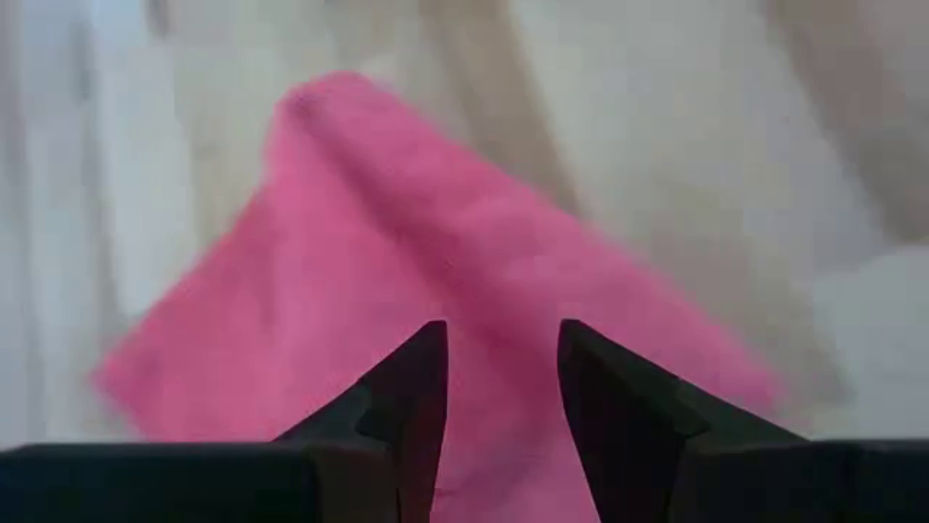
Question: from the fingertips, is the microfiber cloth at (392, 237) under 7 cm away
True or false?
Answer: true

